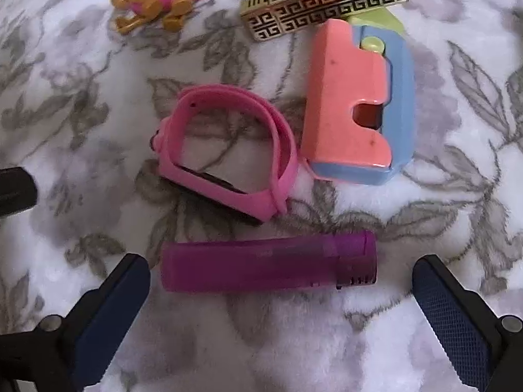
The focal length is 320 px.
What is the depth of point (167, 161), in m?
0.12
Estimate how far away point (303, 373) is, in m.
0.10
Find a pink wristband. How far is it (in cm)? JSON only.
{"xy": [259, 206], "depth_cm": 11.0}
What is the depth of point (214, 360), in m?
0.10
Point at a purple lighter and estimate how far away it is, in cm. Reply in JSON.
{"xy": [307, 262], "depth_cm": 10.5}
